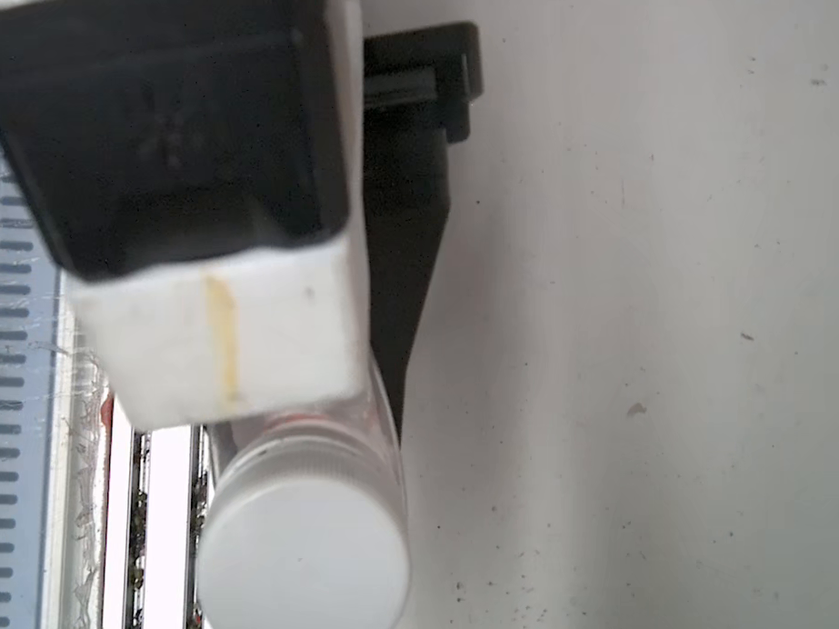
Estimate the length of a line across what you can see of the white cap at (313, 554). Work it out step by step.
True size ≈ 3.8 cm
Endpoints: (197, 563), (407, 547)
Size in the image = √((407 − 197)² + (563 − 547)²) = 211 px
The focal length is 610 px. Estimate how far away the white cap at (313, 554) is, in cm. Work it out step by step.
Depth = focal length × true size / size in the image = 610 × 3.8 / 211 = 11.0 cm
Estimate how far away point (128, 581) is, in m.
0.311
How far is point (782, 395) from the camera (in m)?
0.355
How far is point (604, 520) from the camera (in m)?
0.338
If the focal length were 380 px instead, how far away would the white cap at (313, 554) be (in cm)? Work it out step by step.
Depth = focal length × true size / size in the image = 380 × 3.8 / 211 = 6.8 cm
